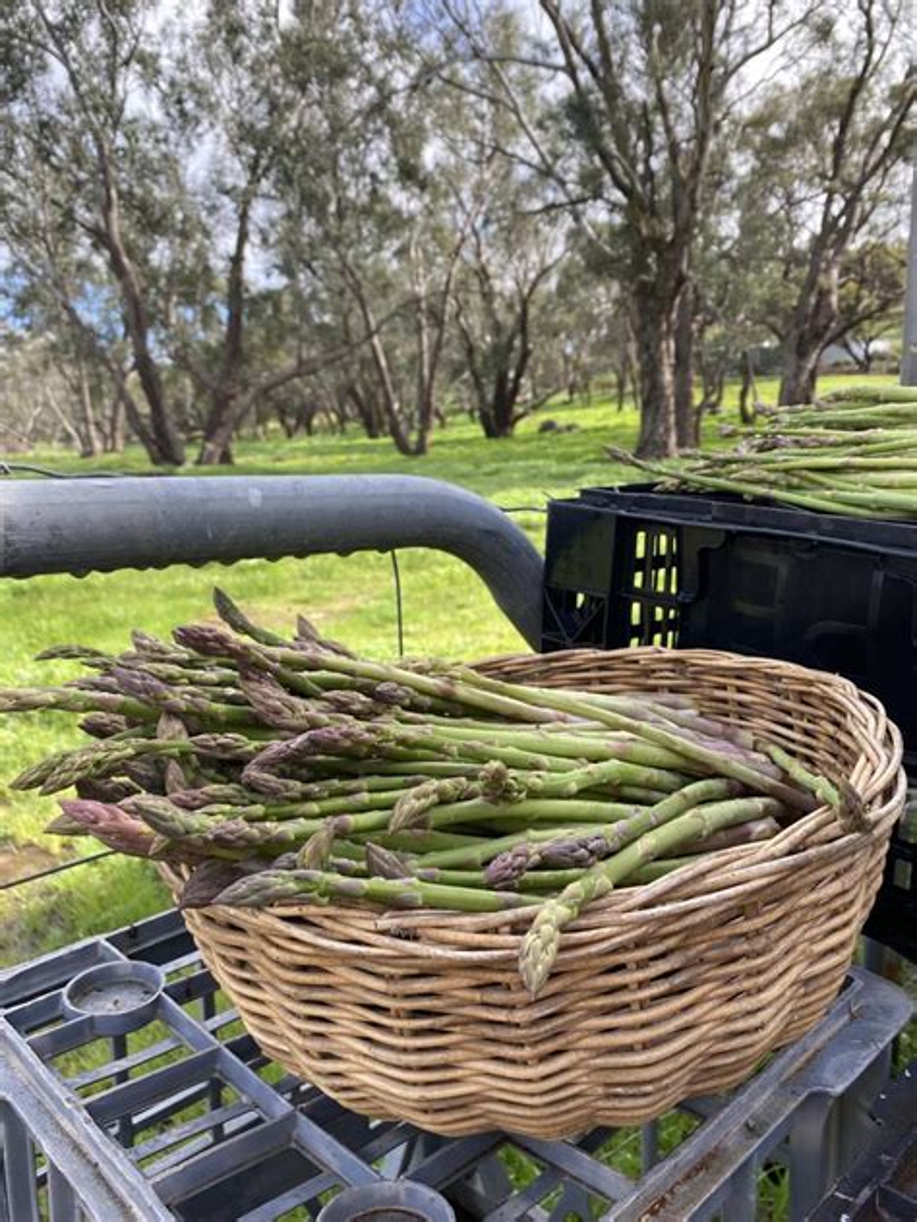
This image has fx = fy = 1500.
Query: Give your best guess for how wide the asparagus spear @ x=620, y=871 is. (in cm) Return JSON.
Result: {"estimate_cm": 1.2}
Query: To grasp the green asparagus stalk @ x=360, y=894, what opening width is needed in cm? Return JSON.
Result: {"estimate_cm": 1.1}
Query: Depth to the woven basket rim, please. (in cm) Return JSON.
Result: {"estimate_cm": 76.0}
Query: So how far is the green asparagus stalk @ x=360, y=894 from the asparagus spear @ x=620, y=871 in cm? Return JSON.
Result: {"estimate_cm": 14.3}
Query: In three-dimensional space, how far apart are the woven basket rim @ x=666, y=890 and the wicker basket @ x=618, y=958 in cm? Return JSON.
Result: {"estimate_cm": 4.3}
